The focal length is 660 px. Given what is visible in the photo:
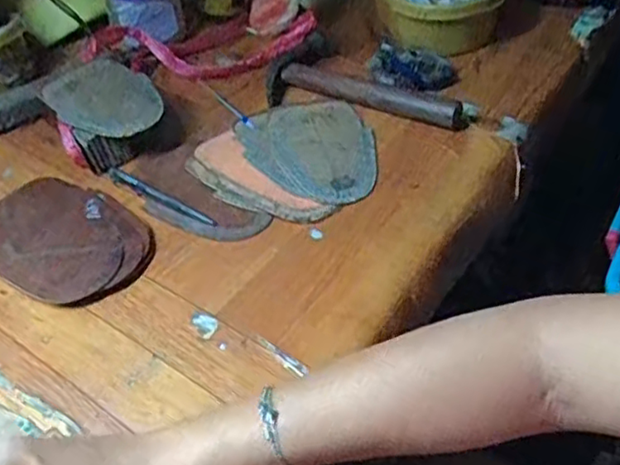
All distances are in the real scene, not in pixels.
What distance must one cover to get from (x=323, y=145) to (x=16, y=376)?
32.3cm

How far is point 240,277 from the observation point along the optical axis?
1.678ft

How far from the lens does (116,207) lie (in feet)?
1.90

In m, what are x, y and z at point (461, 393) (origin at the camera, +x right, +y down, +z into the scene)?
(0.081, 0.086, 0.354)

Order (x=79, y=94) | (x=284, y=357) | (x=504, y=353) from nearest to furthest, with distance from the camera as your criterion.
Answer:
1. (x=504, y=353)
2. (x=284, y=357)
3. (x=79, y=94)

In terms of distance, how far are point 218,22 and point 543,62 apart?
15.50 inches

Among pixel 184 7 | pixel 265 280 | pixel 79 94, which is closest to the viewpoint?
pixel 265 280

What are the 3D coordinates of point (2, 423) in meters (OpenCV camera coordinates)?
(-0.202, 0.125, 0.433)

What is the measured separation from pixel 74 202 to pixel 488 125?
0.38 meters

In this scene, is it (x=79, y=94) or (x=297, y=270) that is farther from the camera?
(x=79, y=94)

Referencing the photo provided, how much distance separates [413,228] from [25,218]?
0.33 meters

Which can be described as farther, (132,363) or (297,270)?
(297,270)

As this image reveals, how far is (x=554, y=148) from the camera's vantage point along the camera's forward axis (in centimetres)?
67.5

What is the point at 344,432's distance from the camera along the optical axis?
1.165ft

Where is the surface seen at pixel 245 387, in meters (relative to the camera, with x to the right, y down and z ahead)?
(-0.043, 0.103, 0.438)

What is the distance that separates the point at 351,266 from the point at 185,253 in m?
0.14

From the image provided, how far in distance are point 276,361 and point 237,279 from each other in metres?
0.09

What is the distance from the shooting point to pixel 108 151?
0.62 m

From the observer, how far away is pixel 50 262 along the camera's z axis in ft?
1.75

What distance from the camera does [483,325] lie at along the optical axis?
360mm

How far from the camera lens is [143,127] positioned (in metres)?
0.61

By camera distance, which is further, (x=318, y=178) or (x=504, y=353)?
(x=318, y=178)

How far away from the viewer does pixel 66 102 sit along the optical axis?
65.2 centimetres
